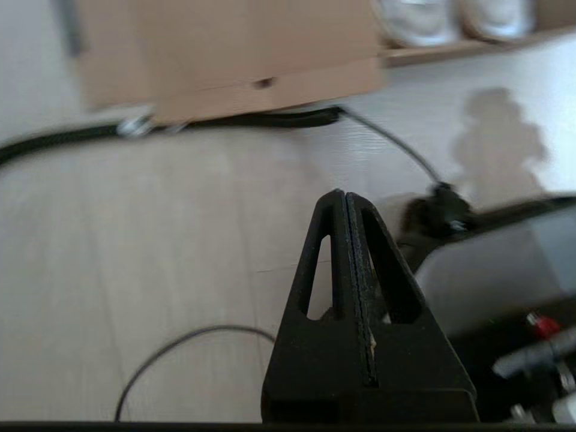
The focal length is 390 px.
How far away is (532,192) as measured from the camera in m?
0.690

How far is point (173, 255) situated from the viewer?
0.614 m

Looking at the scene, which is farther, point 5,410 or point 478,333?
point 5,410

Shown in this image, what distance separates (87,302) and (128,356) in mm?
106

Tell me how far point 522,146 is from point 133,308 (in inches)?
28.33

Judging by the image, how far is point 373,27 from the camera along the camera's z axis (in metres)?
0.471

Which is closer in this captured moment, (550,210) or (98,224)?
(550,210)

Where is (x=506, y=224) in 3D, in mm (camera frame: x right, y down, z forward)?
(231, 9, 398)

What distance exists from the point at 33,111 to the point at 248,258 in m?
0.362

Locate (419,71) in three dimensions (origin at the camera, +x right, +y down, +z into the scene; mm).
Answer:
(213, -235, 623)

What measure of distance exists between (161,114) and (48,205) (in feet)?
0.671

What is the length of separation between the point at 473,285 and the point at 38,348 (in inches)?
24.34

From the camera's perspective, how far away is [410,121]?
634mm

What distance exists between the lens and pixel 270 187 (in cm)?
61.8

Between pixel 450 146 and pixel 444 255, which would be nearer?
pixel 444 255

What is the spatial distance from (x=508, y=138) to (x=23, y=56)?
76.0 cm

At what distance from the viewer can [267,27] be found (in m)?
0.511

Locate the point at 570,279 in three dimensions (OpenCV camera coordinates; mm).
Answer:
(317, 71, 415)

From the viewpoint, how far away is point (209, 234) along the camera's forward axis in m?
0.617

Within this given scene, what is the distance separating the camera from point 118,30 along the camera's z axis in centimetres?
55.0

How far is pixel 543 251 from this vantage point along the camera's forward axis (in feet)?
1.335
